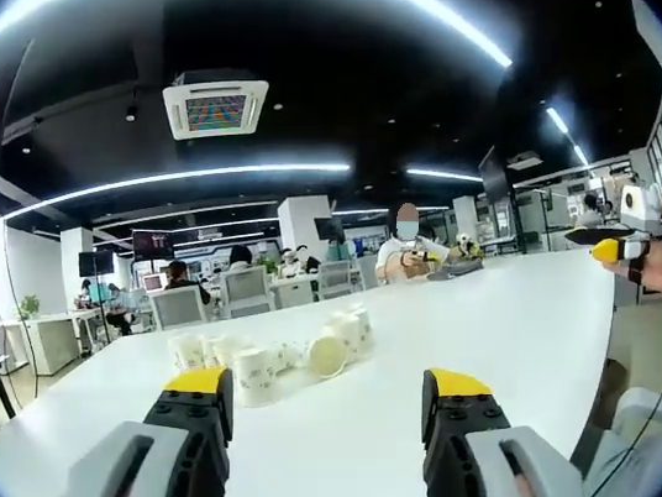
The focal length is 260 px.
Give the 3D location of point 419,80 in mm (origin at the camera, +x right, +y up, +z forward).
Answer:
(982, 1888, 2384)

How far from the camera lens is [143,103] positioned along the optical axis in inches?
72.78

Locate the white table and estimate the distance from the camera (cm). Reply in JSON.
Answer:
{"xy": [461, 328], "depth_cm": 51.7}

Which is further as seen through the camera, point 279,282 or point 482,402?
point 279,282

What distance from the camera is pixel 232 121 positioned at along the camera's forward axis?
2.41 m

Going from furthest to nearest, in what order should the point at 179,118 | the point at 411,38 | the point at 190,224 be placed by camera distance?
the point at 190,224 > the point at 179,118 > the point at 411,38

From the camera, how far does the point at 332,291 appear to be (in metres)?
3.19

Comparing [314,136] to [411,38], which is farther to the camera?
[314,136]

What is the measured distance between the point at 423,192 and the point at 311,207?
2.45 m

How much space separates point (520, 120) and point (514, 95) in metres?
0.84

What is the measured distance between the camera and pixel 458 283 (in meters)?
1.04

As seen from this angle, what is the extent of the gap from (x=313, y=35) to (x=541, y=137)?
4547 mm

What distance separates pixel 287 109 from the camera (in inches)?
106.76

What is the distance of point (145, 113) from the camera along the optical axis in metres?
2.00

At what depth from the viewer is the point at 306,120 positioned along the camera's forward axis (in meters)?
3.03

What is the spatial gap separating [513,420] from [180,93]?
262.9 cm

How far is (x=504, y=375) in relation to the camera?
0.28 meters

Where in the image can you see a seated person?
(408, 254)

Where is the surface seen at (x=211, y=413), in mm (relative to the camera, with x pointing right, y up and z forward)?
(-41, -55, 69)
